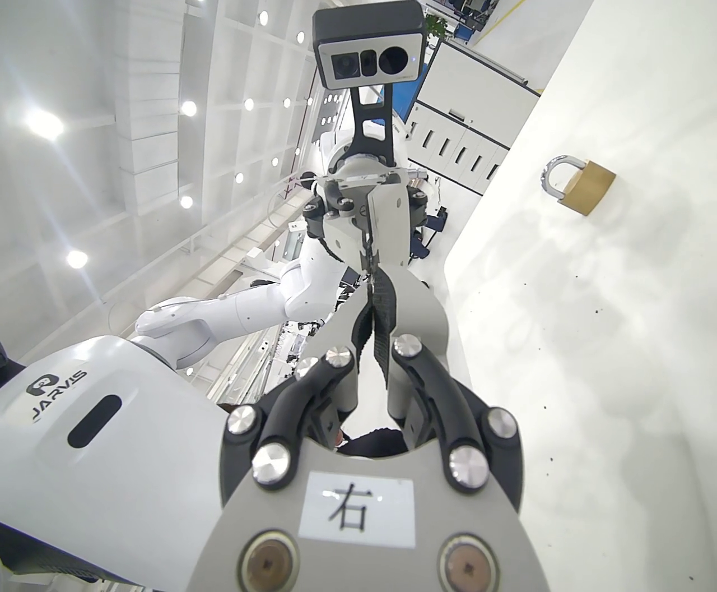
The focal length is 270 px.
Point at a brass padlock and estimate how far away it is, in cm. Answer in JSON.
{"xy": [583, 188], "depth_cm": 25.0}
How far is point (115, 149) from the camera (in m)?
2.814
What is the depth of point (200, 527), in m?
0.289
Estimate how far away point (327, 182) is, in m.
0.188
